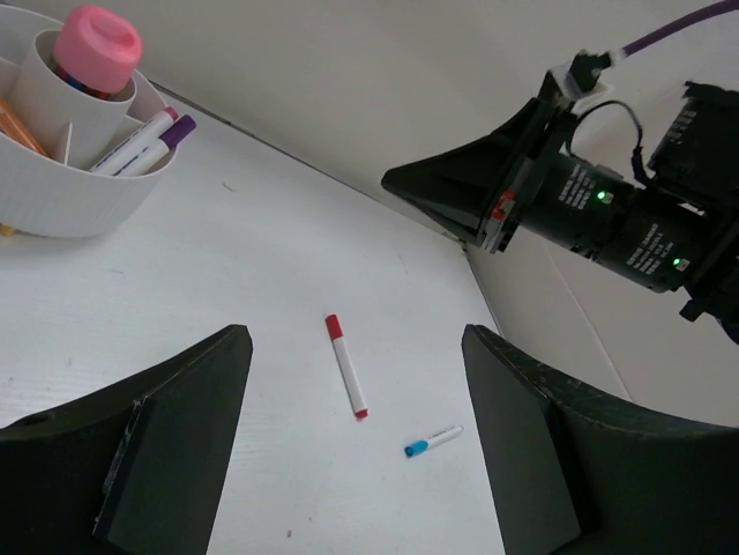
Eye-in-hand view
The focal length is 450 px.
depth reading for the purple-capped pen at pixel [176, 133] (mm): 354
the spot at [158, 56] camera depth (mm): 534
straight-line distance the spot at [158, 56] to the purple-capped pen at pixel [176, 133] (mm): 257
the spot at [232, 56] or the spot at [530, 182] farther away: spot at [232, 56]
the spot at [671, 58]-the spot at [254, 153] closer to camera: spot at [254, 153]
the spot at [298, 66] observed depth (mm): 591
the spot at [232, 56]–the spot at [298, 66] distance (mm): 83
